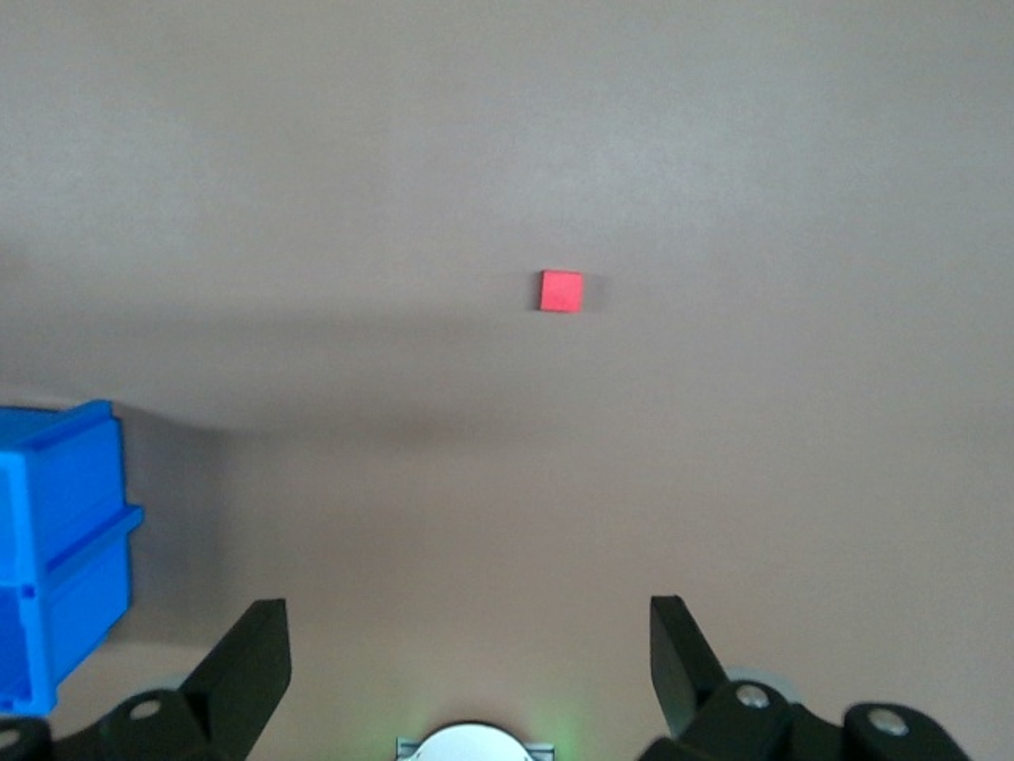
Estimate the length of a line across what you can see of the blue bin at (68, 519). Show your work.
Real size ≈ 24.8 cm
Edges: (71, 409), (71, 671)
Size in pixels = 671 − 409 = 262 px
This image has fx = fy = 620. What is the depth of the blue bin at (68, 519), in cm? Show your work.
Distance = focal length × real size / size in pixels = 620 × 24.8 / 262 = 58.7 cm
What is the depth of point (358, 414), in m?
0.629
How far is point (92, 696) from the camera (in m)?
0.722
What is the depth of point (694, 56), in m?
0.539
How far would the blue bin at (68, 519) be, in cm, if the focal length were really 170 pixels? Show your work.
Distance = focal length × real size / size in pixels = 170 × 24.8 / 262 = 16.1 cm
